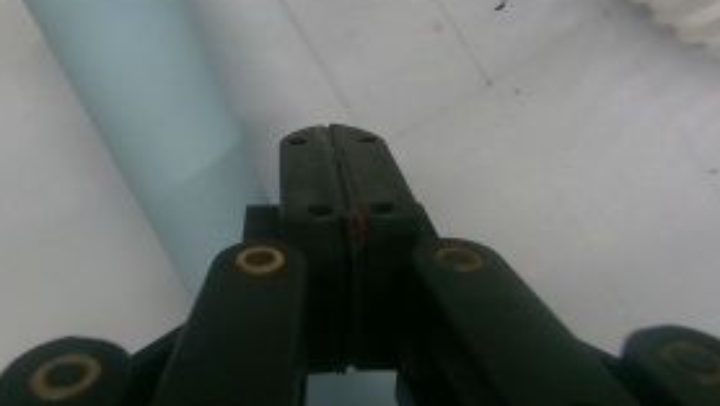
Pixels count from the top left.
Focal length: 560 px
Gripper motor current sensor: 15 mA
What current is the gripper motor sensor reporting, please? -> 15 mA
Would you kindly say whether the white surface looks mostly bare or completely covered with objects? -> Mostly bare
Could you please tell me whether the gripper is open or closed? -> It is closed.
I want to know how far the spot at (141, 81) is from the camera. No need to be exact. -> 110 millimetres
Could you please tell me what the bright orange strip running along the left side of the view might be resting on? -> The strip on the left is actually pale blue rather than orange, and it appears to lie on a white surface.
How much distance separates the camera from the surface at (257, 166)? No need to be exact. -> 130 millimetres
